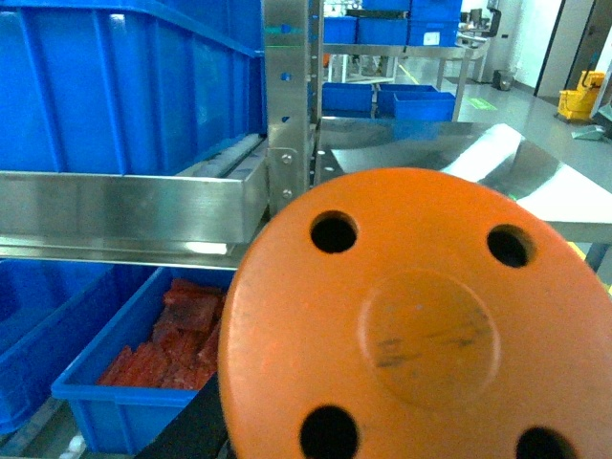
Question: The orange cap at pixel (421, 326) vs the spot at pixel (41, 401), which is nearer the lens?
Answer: The orange cap at pixel (421, 326)

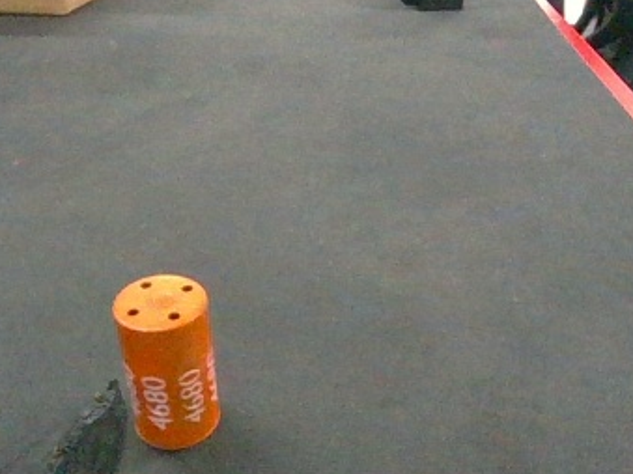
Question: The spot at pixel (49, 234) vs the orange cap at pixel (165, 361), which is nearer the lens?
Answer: The orange cap at pixel (165, 361)

